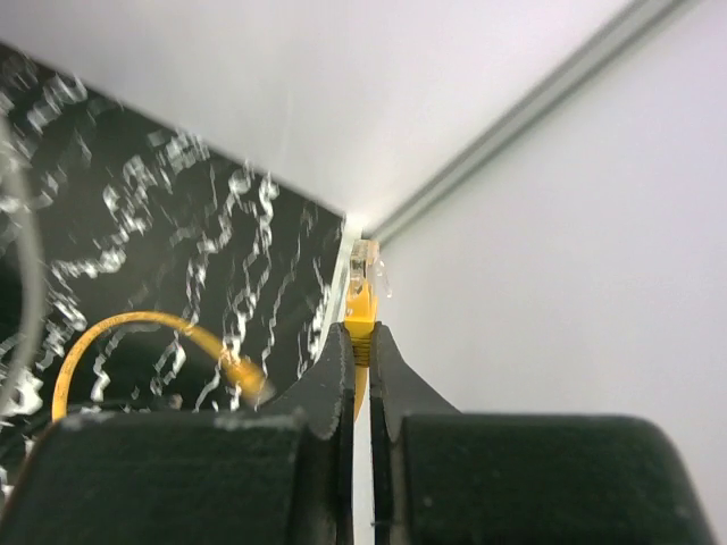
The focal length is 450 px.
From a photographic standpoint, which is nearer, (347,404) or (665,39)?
(347,404)

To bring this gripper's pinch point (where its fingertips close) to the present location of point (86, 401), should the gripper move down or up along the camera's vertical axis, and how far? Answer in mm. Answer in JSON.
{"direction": "down", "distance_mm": 95}

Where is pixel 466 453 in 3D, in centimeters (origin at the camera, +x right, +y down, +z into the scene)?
(0.7, 1.3, 3.2)

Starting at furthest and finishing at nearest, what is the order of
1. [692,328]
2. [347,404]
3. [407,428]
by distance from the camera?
[692,328] > [347,404] > [407,428]

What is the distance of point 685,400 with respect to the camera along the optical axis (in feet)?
0.774

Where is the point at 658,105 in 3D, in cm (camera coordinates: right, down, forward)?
(21.4, -12.7, 32.4)

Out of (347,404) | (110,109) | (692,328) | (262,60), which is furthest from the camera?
(110,109)

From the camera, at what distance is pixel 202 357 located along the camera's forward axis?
0.476m

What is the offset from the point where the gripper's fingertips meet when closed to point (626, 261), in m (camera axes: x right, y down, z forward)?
(0.176, -0.030, 0.149)

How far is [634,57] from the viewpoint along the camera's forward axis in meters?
0.363

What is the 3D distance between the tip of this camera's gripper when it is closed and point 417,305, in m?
0.370

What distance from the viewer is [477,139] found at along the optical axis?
1.655 ft

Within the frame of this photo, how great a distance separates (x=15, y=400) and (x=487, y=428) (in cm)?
47.6

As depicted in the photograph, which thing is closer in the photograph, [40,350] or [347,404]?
[347,404]

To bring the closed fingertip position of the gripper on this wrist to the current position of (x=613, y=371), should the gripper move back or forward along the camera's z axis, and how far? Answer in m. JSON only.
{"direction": "forward", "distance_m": 0.128}

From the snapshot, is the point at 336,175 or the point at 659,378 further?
the point at 336,175

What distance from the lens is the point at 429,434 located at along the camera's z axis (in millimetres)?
33

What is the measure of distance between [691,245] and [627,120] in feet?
0.430

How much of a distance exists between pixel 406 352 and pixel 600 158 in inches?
10.65

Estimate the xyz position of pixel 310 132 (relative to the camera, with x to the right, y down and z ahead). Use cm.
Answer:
(-7.0, -17.8, 54.6)

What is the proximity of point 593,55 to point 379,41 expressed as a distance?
195mm

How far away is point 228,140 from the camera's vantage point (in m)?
0.581

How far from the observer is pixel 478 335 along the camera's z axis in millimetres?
402

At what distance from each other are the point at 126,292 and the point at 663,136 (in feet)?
1.635

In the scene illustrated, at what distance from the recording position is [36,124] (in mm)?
481

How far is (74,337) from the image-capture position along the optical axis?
0.420 meters

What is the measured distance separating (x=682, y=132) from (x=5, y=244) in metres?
0.577
